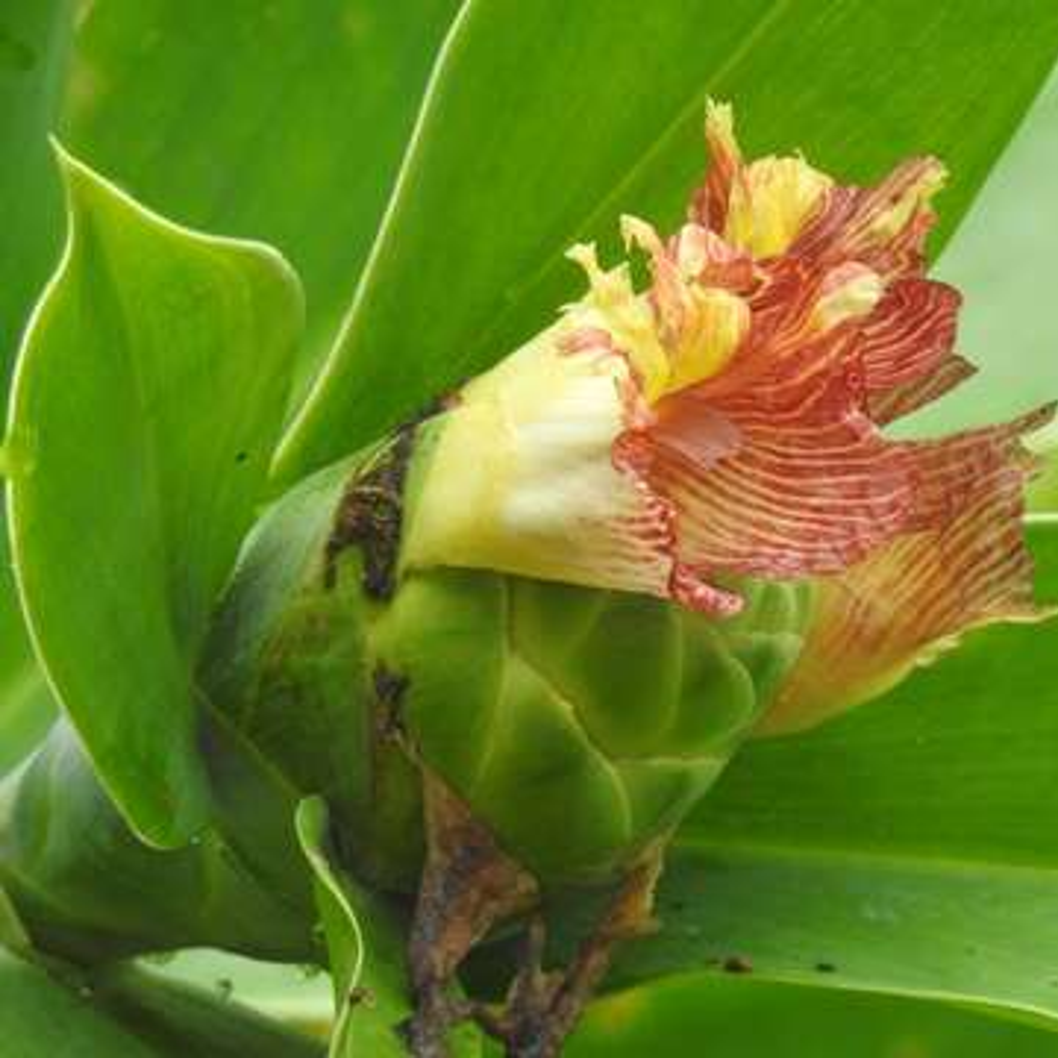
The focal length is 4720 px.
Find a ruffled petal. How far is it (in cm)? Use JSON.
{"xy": [909, 606], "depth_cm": 45.2}
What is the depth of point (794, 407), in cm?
43.7
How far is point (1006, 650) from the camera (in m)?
0.503
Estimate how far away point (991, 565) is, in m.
0.454
